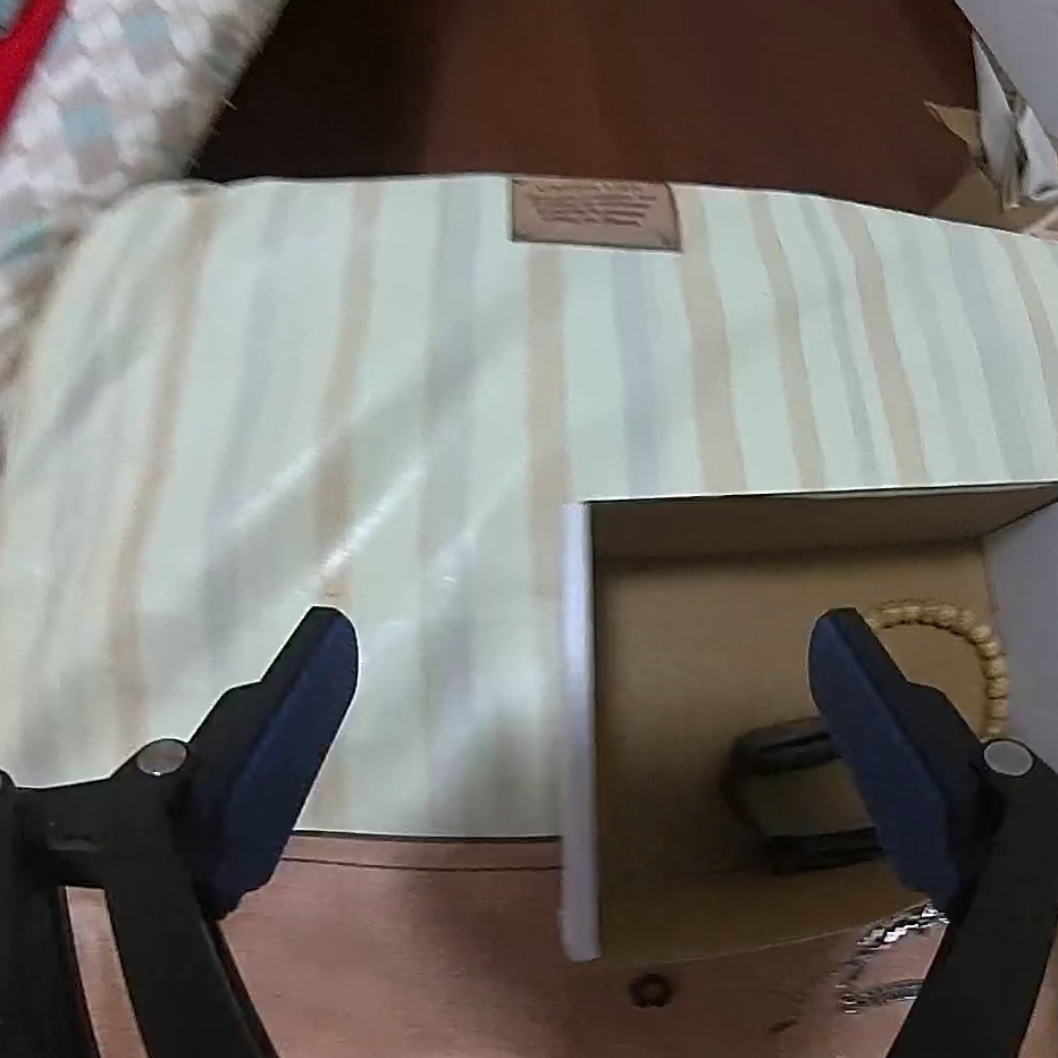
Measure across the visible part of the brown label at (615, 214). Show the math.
Real size ≈ 7.4 cm
Opposite edges: (510, 209), (677, 218)
Size in pixels = √((677 - 510)² + (218 - 209)²) = 167 px
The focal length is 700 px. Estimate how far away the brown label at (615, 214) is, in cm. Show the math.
Distance from the camera = focal length · real size / size in pixels = 700 · 7.4 / 167 = 31.0 cm
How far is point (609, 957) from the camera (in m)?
0.13
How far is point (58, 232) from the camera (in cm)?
27.4
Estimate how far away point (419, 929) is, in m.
0.18
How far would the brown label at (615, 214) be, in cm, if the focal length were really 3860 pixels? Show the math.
Distance from the camera = focal length · real size / size in pixels = 3860 · 7.4 / 167 = 171.0 cm
